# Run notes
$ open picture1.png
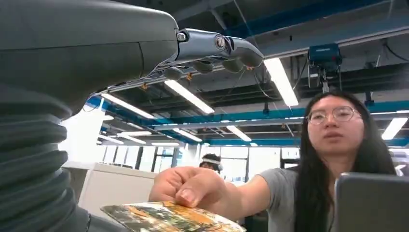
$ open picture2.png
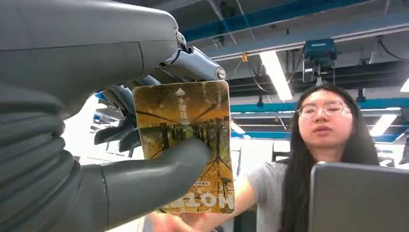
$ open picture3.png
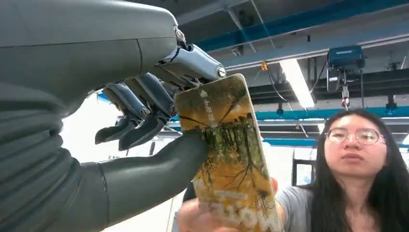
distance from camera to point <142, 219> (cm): 50.6
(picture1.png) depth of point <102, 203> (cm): 44.9
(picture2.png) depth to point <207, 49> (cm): 312.4
